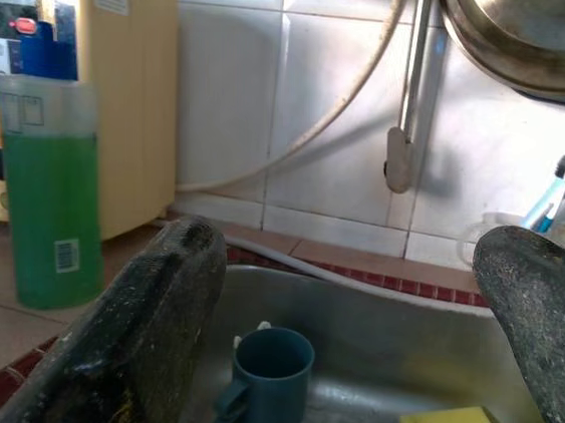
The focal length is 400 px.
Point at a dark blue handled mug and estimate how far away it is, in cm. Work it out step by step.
Position in the image: (266, 383)
Opposite edges: (231, 378), (307, 392)
Span in pixels = √((307 − 231)² + (392 − 378)²) = 77 px
True span ≈ 7.6 cm
Depth = focal length × true span / span in pixels = 400 × 7.6 / 77 = 39.5 cm
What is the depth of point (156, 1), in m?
0.420
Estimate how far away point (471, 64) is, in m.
0.452
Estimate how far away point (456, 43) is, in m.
0.444
